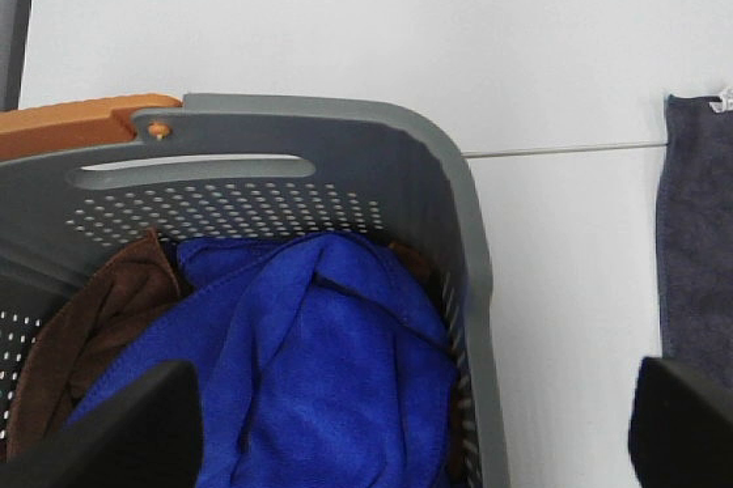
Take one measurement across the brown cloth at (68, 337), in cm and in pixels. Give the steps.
Physical span ~ 4.4 cm
Edges: (50, 320), (104, 371)
Span in pixels = sqrt((104 - 50)**2 + (371 - 320)**2) = 74 px
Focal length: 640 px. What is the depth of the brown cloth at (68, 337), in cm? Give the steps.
Distance from the camera = focal length * physical span / span in pixels = 640 * 4.4 / 74 = 38.1 cm
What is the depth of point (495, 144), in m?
0.471
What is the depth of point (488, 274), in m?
0.250
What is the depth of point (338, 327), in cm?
35.4
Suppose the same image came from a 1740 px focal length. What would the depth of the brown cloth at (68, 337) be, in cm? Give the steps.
Distance from the camera = focal length * physical span / span in pixels = 1740 * 4.4 / 74 = 103.5 cm
